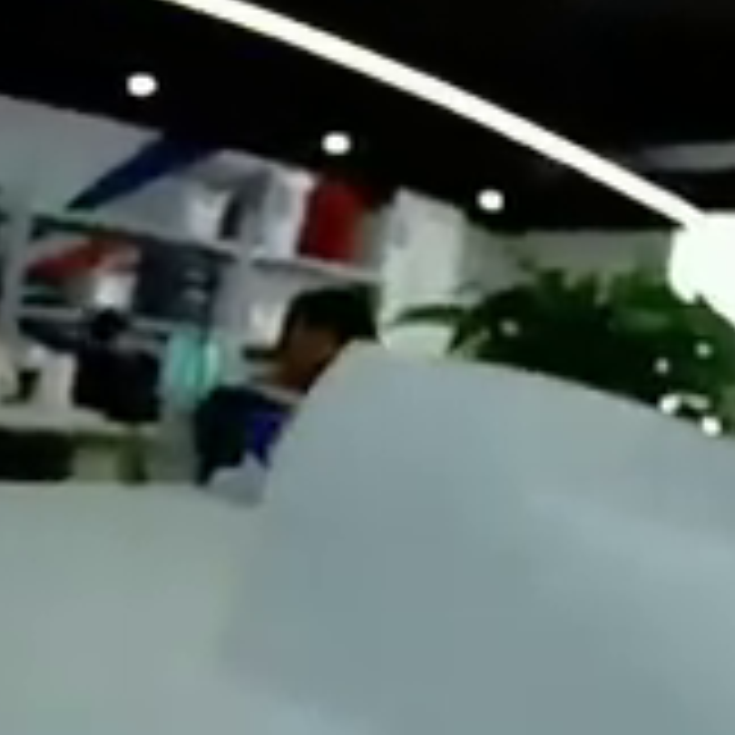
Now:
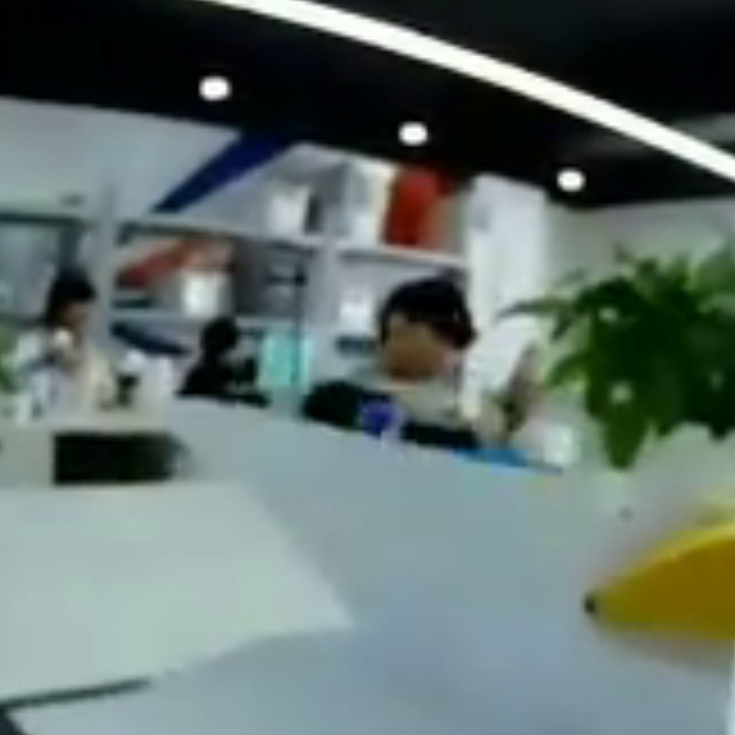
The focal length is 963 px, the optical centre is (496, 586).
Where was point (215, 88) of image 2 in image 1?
[141, 85]
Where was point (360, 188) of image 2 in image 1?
[280, 197]
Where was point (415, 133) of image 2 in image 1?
[338, 144]
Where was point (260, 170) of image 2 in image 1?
[180, 172]
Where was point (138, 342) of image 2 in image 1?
[43, 338]
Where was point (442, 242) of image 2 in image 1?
[357, 256]
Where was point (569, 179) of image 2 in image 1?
[489, 199]
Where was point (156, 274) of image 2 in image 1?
[68, 271]
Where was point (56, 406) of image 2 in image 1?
out of view
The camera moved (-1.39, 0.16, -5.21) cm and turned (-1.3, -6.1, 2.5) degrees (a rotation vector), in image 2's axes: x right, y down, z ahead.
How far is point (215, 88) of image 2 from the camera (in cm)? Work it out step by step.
Match in image 1: (141, 85)
Lens distortion: too large to triangulate
Depth by eye ≈ 525.5 cm
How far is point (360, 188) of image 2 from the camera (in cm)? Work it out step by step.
Match in image 1: (280, 197)
Lens distortion: too large to triangulate
Depth by eye ≈ 585.4 cm
